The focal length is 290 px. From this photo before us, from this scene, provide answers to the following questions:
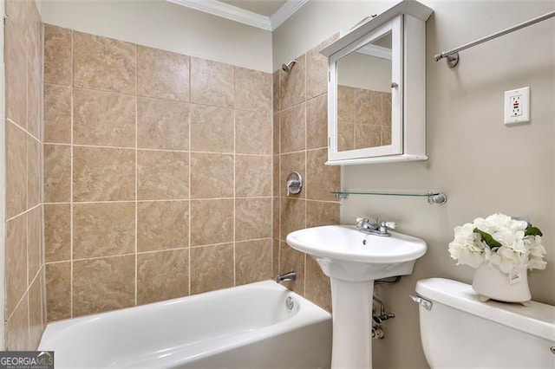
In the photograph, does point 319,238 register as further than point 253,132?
No

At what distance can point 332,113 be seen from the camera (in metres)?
1.56

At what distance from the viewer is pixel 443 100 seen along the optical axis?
1153 mm

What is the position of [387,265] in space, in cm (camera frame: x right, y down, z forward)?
(43, 32, 115)

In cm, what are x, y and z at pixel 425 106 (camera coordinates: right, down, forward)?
(62, -32, 122)

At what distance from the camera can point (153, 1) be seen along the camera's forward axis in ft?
6.10

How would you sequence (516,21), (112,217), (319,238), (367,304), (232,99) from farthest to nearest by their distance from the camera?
(232,99), (112,217), (319,238), (367,304), (516,21)

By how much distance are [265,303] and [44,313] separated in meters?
1.29

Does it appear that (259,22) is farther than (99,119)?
Yes

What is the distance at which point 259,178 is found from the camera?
2.24 m

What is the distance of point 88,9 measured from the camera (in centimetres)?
169

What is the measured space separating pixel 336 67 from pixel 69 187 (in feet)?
5.27

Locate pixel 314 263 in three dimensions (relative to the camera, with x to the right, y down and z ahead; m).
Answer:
(0.23, 0.50, 1.84)

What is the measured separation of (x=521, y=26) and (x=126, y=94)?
1878 mm

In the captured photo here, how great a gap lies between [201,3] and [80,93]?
0.99 metres

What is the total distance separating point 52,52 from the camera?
1.59 metres

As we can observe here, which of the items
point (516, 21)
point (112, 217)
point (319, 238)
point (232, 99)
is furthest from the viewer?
point (232, 99)

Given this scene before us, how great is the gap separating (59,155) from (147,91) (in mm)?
619

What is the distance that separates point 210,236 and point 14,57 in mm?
1401

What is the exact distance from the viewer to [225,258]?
211 centimetres

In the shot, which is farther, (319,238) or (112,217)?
(112,217)

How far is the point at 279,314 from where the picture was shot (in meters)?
2.04

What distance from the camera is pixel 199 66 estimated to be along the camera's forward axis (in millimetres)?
2008
